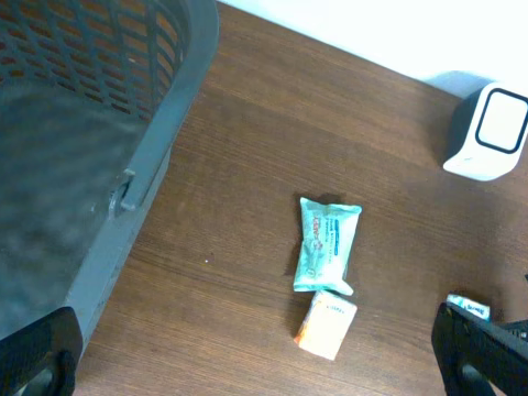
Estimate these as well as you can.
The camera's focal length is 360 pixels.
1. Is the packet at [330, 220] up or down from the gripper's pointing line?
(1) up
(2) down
(2) down
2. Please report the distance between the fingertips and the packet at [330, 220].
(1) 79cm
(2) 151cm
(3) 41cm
(3) 41cm
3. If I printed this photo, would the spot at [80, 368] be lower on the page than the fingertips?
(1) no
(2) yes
(2) yes
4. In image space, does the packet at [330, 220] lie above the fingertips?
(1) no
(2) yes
(2) yes
